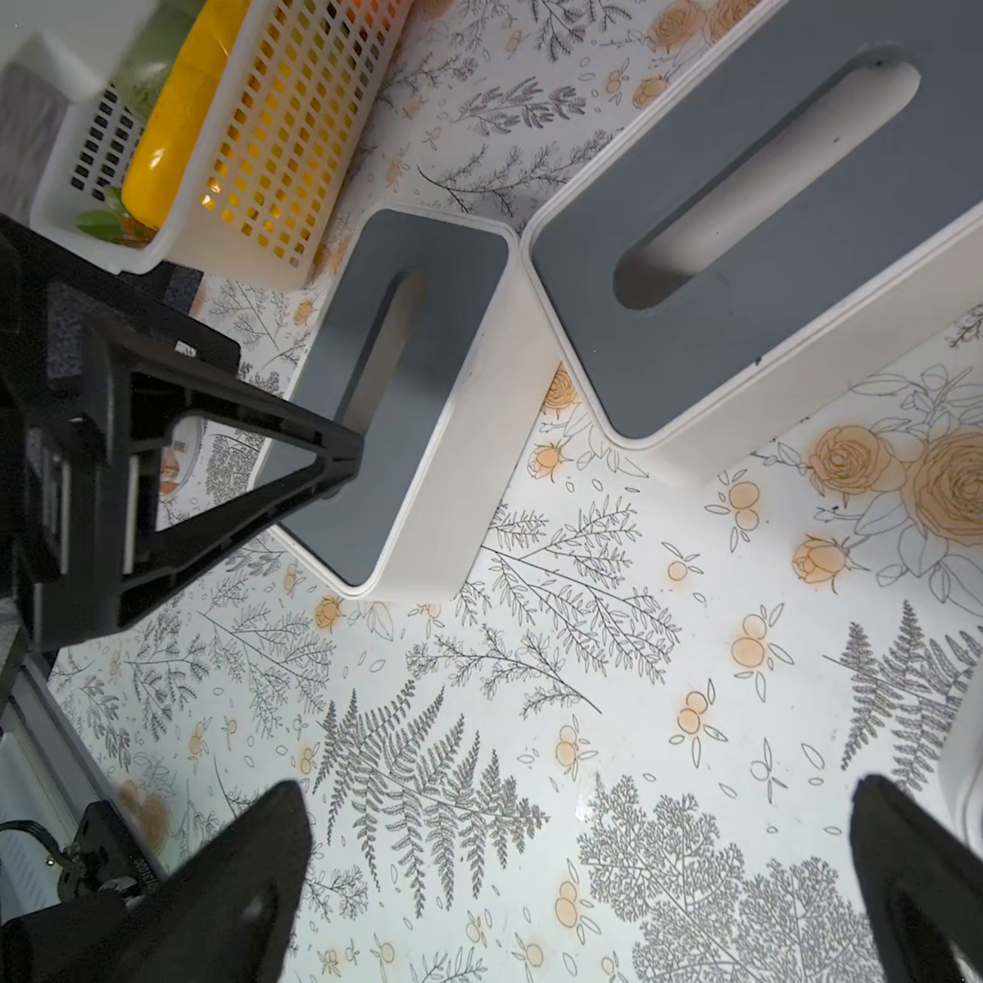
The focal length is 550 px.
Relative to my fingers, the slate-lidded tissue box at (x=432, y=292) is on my left.
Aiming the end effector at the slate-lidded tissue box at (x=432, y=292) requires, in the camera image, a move up.
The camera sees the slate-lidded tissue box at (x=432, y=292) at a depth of 27 cm.
